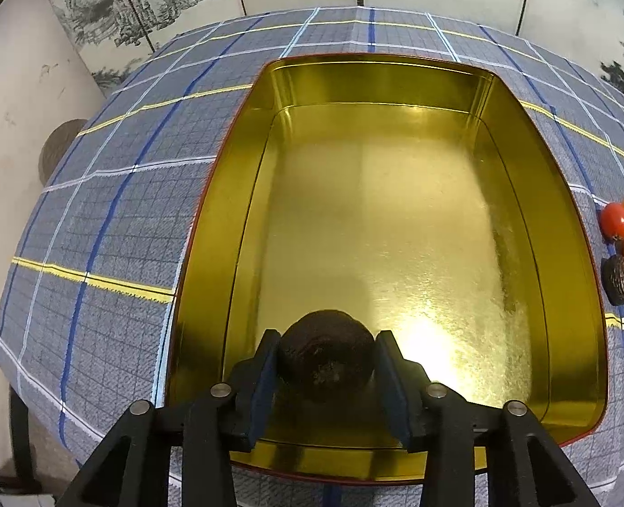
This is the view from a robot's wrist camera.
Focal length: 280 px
1. what's the real distance the surface at (196, 304) to the surface at (327, 272)
Measure in cm. Tell me briefly.
roughly 6.7 cm
2. Find the difference in distance from the camera, the surface at (152, 128) versus the surface at (252, 434). Measure in cm. Tell me briefly.
About 17.7 cm.
3. How far does the camera sit from the surface at (323, 84)? Measure in cm. Tell me briefly.
18.1 cm from the camera.
4. For this image, determine the depth of the surface at (372, 460). Measure in cm. Tell me briefly.
Roughly 9.7 cm.
